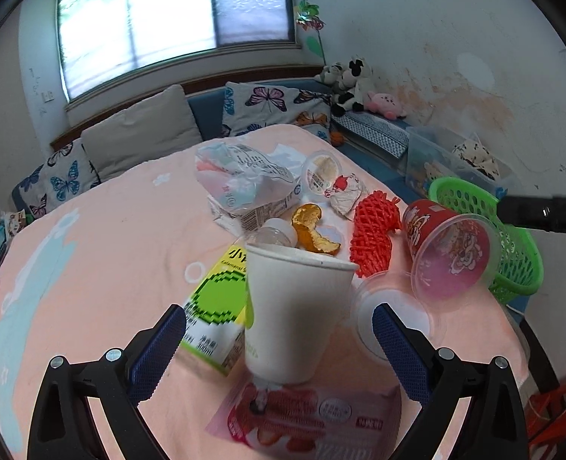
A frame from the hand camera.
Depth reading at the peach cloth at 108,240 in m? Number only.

0.284

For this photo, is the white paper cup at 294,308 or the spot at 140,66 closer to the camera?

white paper cup at 294,308

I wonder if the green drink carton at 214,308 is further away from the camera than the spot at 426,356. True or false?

True.

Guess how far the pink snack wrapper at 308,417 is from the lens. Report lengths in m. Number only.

0.103

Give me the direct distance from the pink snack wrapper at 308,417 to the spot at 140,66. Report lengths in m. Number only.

2.169

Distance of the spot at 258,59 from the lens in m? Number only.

1.556

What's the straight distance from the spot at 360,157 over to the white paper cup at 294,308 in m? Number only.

1.120

